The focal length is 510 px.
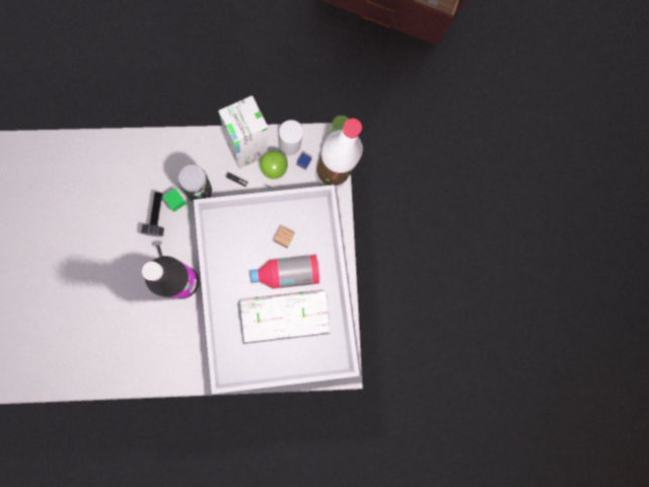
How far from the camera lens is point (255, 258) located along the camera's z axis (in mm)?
1138

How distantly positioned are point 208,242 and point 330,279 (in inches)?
11.14

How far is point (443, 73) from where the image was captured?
227.5 cm

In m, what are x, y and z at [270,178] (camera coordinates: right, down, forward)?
(-0.121, -0.145, 1.135)

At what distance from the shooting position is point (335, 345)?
113.2 centimetres

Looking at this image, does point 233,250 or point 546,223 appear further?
point 546,223

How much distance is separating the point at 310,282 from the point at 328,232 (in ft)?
0.432

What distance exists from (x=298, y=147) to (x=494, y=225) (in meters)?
1.310

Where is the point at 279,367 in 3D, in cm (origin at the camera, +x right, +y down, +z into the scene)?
(-9.9, 26.9, 111.2)

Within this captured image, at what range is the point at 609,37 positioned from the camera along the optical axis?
7.819ft

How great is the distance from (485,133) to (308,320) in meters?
1.509

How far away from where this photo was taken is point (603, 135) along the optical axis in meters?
2.315

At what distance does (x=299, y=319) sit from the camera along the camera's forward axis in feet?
3.561

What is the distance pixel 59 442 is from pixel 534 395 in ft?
6.142

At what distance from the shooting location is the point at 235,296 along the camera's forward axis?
3.679 feet

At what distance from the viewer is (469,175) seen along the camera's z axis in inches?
87.60

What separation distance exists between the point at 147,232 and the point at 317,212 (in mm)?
377

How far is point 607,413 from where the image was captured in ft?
7.060

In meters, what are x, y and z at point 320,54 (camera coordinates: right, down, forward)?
(-0.017, -0.816, 2.227)
